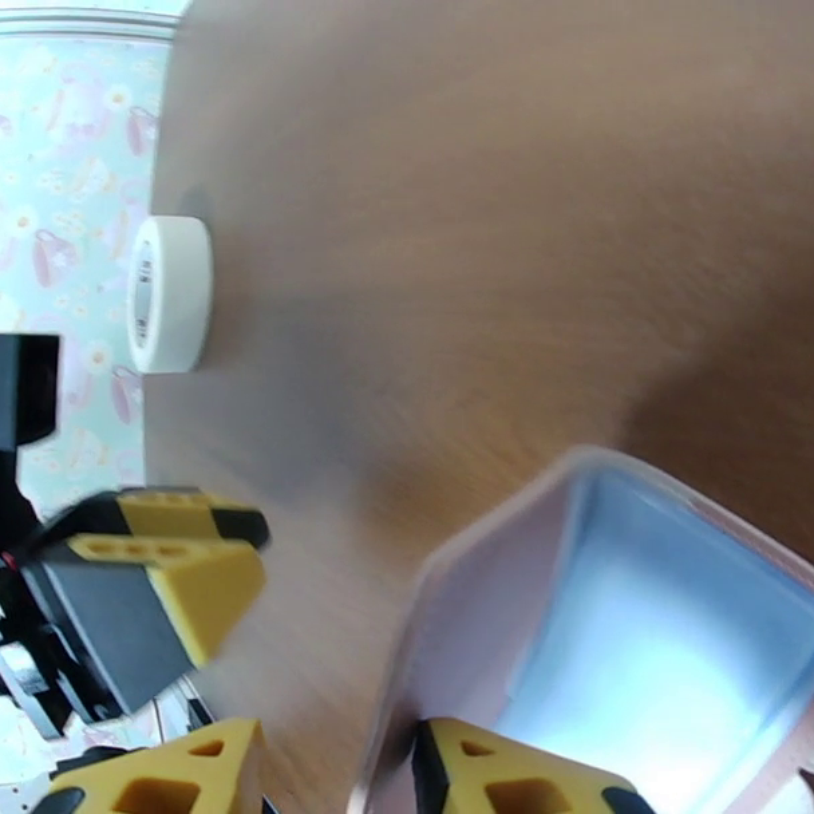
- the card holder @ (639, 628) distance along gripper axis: 0.028 m.
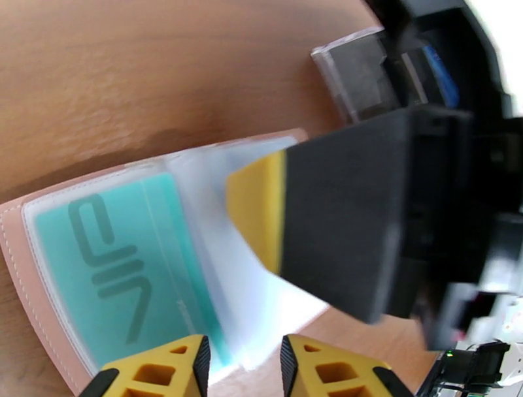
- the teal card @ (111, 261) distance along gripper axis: 0.011 m.
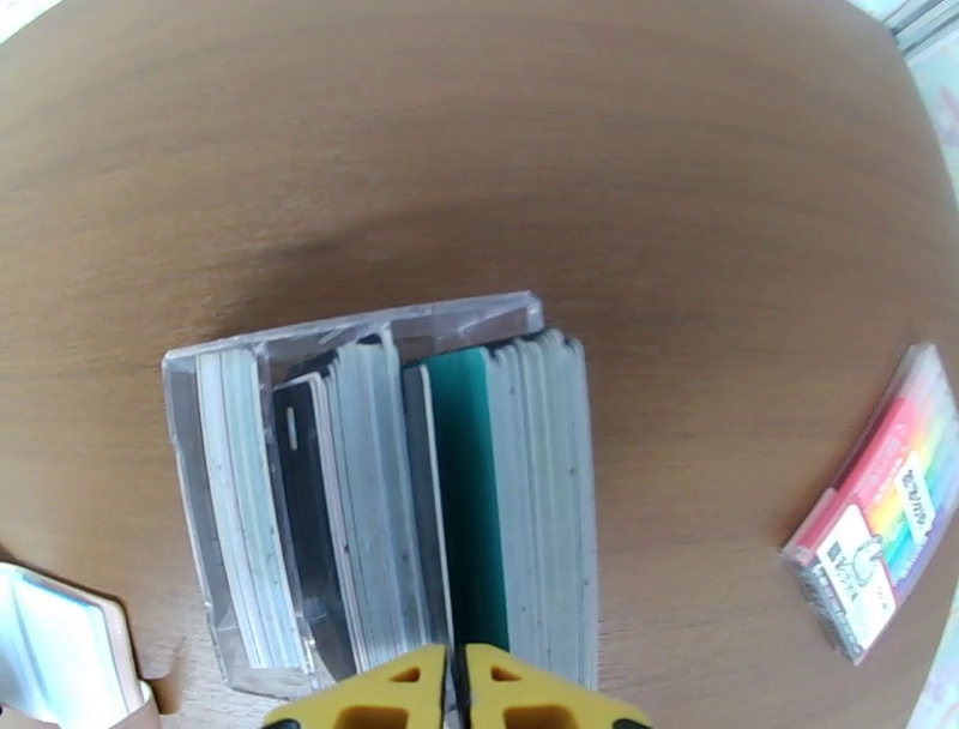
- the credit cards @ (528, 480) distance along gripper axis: 0.019 m.
